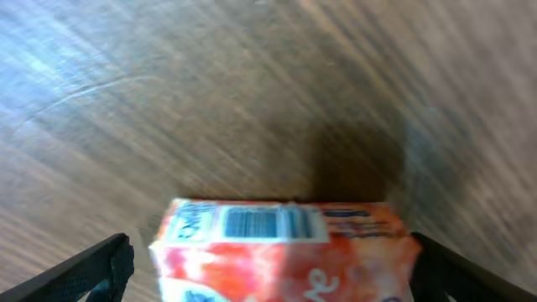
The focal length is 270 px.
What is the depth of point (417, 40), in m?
0.071
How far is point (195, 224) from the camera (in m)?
0.077
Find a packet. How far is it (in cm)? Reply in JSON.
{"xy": [241, 251], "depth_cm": 7.0}
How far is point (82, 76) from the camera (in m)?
0.077
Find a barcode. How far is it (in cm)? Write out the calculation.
Pixel: (254, 223)
Edges: (222, 223), (323, 224)
Span in pixels = √((323 − 222)² + (224 − 223)²) = 101 px
Actual span ≈ 2.9 cm
Distance from the camera = focal length × actual span ÷ span in pixels = 270 × 2.9 ÷ 101 = 7.8 cm
